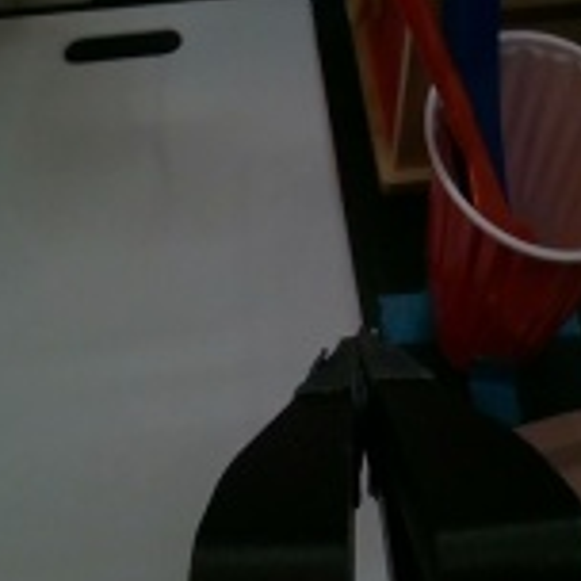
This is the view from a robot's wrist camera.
The white cutting board at (108, 338) — depth? No need to be exact. Use a full sentence.
Measured from the camera, the white cutting board at (108, 338) is 32 cm away.
From the camera's point of view, which is nearer: the spot at pixel (345, 63) or the spot at pixel (559, 112)? Use a full sentence.
Between the spot at pixel (345, 63) and the spot at pixel (559, 112), the one that comes first in depth is the spot at pixel (559, 112).
Determine whether the spot at pixel (452, 517) or the red cup at (556, 189) is closer to the camera. Use a full sentence.
Of the spot at pixel (452, 517) and the red cup at (556, 189), nearest the camera position is the spot at pixel (452, 517).
Which one is closer up, the spot at pixel (475, 242) or the spot at pixel (36, 449)? Use a full sentence.
The nearer to the camera, of the spot at pixel (475, 242) and the spot at pixel (36, 449), is the spot at pixel (475, 242).
